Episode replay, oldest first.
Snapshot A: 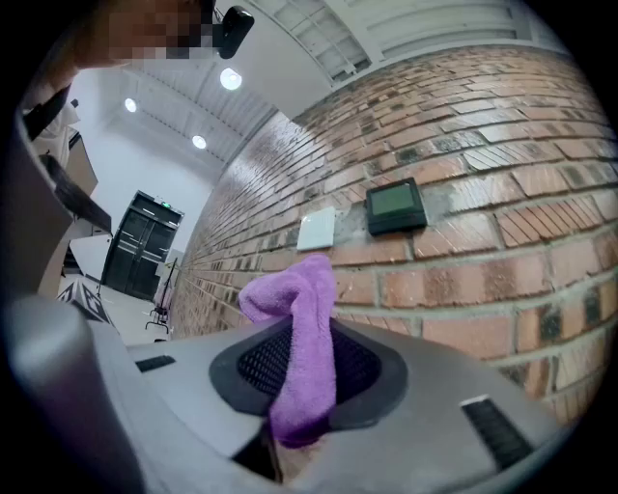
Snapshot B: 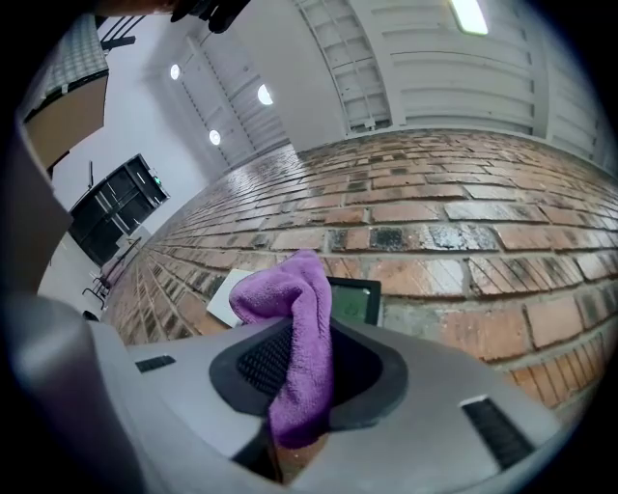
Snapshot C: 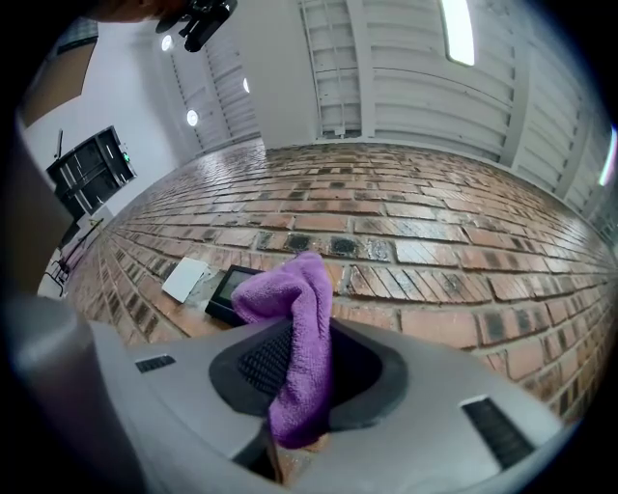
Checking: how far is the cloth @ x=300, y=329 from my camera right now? Approximately 3.6 in.
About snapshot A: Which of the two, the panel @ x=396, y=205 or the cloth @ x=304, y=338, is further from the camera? The panel.
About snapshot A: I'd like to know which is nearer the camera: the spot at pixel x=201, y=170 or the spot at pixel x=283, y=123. The spot at pixel x=283, y=123.
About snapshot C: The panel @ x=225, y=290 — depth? Approximately 7.3 in.
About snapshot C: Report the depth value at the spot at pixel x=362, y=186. Approximately 14.5 in.
